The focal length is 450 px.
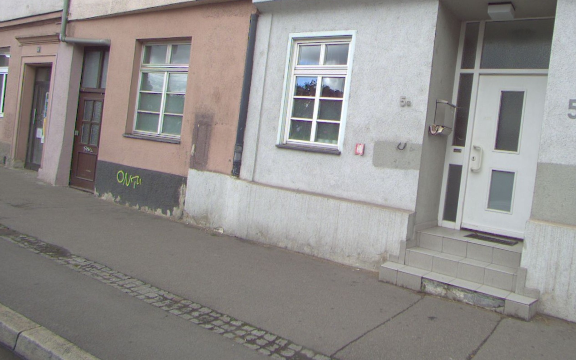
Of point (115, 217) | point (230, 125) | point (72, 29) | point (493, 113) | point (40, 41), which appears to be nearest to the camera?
point (493, 113)

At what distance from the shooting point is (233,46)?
7.45 m

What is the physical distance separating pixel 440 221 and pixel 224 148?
11.9 ft

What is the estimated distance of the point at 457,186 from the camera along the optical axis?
23.0 feet

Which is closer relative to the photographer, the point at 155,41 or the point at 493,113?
the point at 493,113

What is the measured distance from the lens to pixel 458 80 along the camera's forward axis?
19.9ft

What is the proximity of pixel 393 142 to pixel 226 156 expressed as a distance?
2.95 metres

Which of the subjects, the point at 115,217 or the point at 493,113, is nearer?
the point at 493,113

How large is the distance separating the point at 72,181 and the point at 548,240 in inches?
384

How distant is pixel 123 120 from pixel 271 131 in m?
3.66

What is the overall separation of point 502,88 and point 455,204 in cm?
207

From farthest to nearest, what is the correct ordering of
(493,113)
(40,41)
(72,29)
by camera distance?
(40,41)
(72,29)
(493,113)

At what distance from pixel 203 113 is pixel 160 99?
56.4 inches

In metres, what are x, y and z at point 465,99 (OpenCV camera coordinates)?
(2.94, -1.28, 7.08)

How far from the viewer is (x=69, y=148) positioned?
1057cm

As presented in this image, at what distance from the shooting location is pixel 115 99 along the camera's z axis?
9.36m

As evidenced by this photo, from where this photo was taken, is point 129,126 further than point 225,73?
Yes

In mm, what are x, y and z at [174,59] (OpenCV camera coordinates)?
(-2076, -2170, 8616)

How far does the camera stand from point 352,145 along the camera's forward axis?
6111 mm

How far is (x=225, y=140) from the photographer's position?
750 cm

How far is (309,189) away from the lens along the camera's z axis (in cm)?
656

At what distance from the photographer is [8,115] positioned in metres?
12.4

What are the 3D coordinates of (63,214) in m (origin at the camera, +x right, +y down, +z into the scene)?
(-3.61, 0.54, 7.83)
